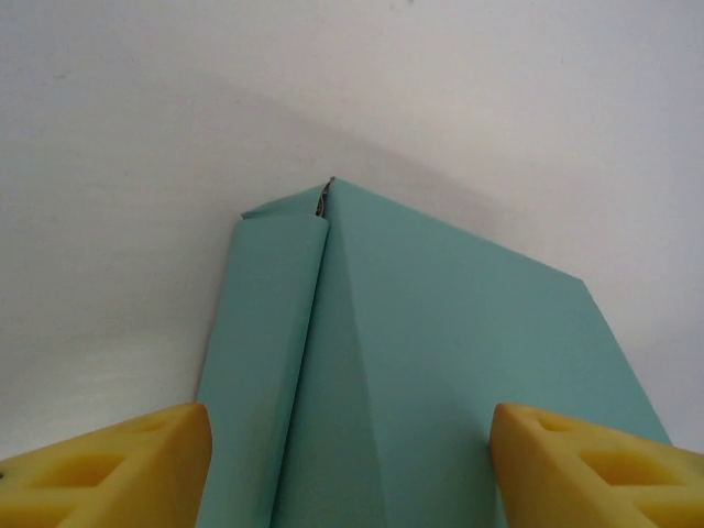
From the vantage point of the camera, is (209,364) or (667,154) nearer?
(209,364)

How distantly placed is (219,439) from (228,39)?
0.107 meters

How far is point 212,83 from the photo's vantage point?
0.120 metres

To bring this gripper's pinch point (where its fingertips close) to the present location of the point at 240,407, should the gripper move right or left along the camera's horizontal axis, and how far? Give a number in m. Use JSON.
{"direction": "left", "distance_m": 0.028}

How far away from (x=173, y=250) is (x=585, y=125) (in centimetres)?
24.3

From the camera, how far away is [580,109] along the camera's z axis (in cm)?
24.5

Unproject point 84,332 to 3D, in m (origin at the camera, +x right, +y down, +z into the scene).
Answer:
(-0.065, 0.017, 0.106)

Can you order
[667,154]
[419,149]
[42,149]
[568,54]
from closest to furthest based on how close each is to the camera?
[42,149] < [419,149] < [568,54] < [667,154]

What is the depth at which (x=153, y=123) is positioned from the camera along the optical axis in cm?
11.1

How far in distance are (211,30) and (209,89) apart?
16 mm

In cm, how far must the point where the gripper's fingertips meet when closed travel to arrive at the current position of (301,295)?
3.1

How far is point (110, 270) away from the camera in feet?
0.355

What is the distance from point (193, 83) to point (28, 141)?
0.042 meters

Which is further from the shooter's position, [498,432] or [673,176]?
[673,176]

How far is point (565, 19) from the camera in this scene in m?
0.227

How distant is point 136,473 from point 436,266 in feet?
0.280

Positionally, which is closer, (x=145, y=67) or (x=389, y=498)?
(x=389, y=498)

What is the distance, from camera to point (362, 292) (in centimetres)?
9.9

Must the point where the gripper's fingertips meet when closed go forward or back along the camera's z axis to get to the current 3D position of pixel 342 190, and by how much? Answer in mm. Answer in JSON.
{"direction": "forward", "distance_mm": 19}

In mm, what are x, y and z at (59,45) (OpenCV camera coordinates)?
(-66, -50, 98)

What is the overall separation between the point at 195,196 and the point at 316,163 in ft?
0.137

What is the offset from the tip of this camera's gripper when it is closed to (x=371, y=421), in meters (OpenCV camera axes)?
(0.003, -0.004, -0.011)

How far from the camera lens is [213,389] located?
112mm

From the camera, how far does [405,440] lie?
0.085 metres

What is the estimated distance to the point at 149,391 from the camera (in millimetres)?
116

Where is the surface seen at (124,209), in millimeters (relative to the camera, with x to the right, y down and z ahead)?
(-57, -14, 109)

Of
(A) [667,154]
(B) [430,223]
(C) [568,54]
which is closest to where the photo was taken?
(B) [430,223]
